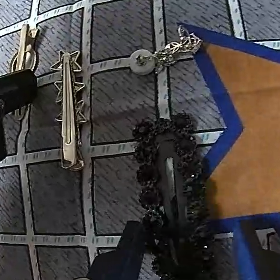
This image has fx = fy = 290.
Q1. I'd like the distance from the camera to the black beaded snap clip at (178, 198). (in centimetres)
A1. about 12.1 cm

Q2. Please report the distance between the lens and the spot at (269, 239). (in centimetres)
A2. about 11.1 cm

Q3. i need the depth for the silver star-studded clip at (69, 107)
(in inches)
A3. about 5.5 in

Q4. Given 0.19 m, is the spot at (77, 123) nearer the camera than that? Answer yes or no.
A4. yes

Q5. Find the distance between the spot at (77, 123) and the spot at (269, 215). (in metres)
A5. about 0.097 m

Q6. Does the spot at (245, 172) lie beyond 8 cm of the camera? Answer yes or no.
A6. yes

